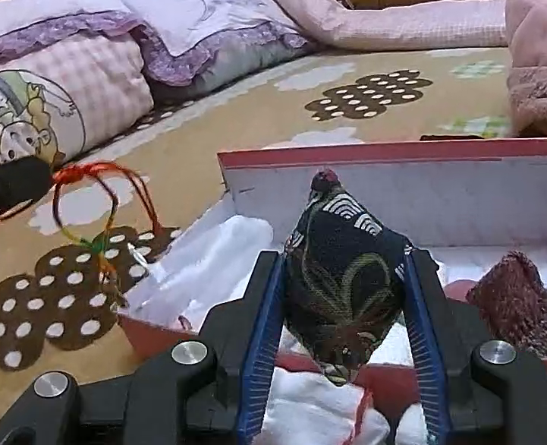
Q1. What depth does the camera see the red-edged cardboard box at pixel (393, 159) at? Round it. Tell me briefly.
A1. Somewhere near 0.33m.

Q2. distance from camera to point (175, 231)? Round it. Tell me briefly.
A2. 0.51m or so.

Q3. Straight-line distance, the dark patterned pouch at pixel (344, 280) to the red-edged cardboard box at pixel (393, 159)? Round it. Tell me briefly.
A3. approx 0.24m

Q4. Which is nearest the camera out of the dark patterned pouch at pixel (344, 280) and point (86, 60)? Tell me briefly.
A4. Closer: the dark patterned pouch at pixel (344, 280)

Q5. Along the viewing direction, how far away is point (70, 74)? Round it. Tell me briefly.
A5. 0.82m or so.

